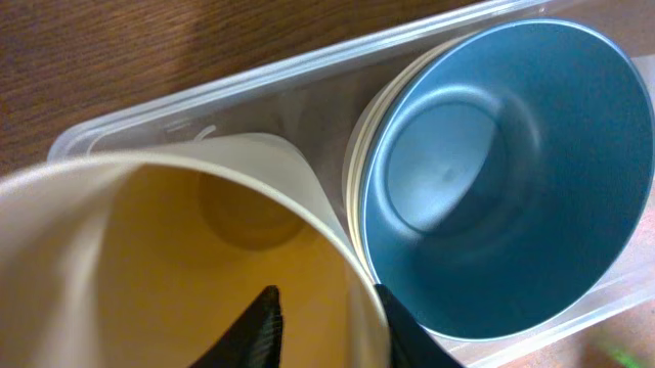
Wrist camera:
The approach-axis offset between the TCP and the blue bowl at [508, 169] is 14 centimetres.
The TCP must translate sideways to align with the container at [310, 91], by 1 centimetre to the left.
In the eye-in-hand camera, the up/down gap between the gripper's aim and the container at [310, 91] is 3 centimetres up.
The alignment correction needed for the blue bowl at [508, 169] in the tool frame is 13 centimetres to the right and 2 centimetres down.
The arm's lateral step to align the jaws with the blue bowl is 13 centimetres to the right.
